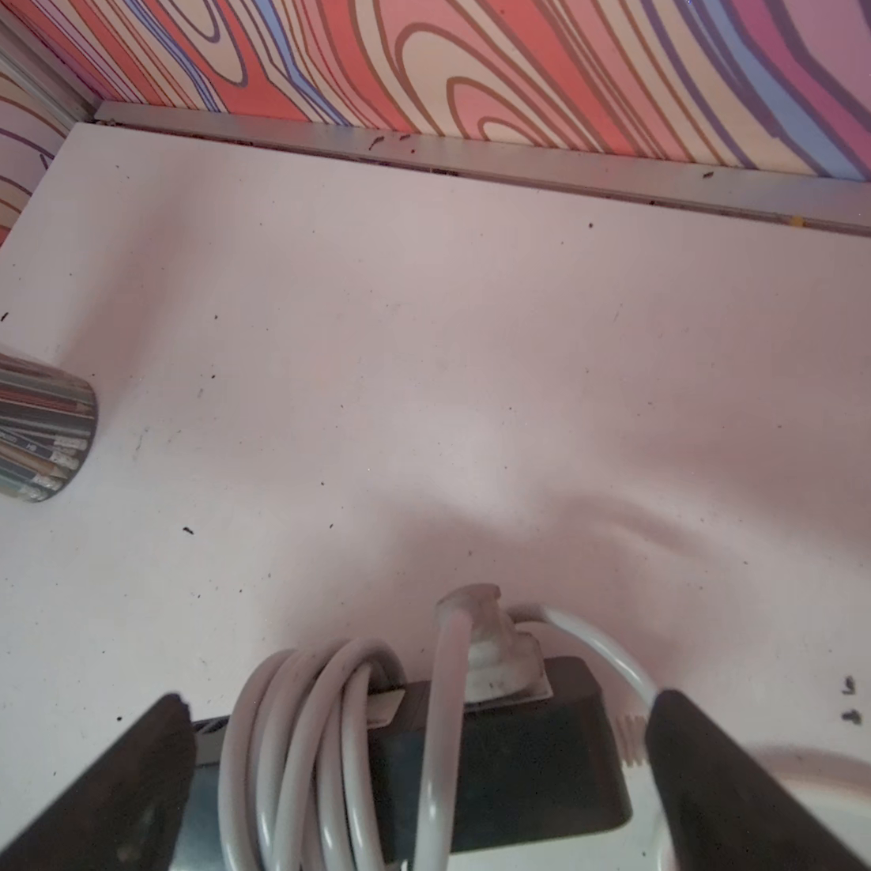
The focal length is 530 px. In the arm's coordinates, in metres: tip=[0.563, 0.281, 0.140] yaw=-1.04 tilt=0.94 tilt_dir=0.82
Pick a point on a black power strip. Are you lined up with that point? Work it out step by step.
Black power strip: pixel (540, 766)
Going straight down, the gripper lands at: (506, 707)
Error right in the picture ~ 0.007 m
Error up in the picture ~ -0.013 m
Picture right, in the arm's axes = (cos(yaw), sin(yaw)) = (cos(-1.04), sin(-1.04)) = (0.506, -0.862)
Picture up, in the arm's axes = (-sin(yaw), cos(yaw)) = (0.862, 0.506)
Move = error right * picture right + error up * picture up = 0.007 * (0.506, -0.862) + (-0.013) * (0.862, 0.506) = (-0.008, -0.013) m
New position = tip + move = (0.563, 0.281) + (-0.008, -0.013) = (0.555, 0.268) m
Distance to move = sqrt((-0.008)**2 + (-0.013)**2) = 0.015 m
Lined up (within 0.02 m)? 0.015 < 0.02, so yes
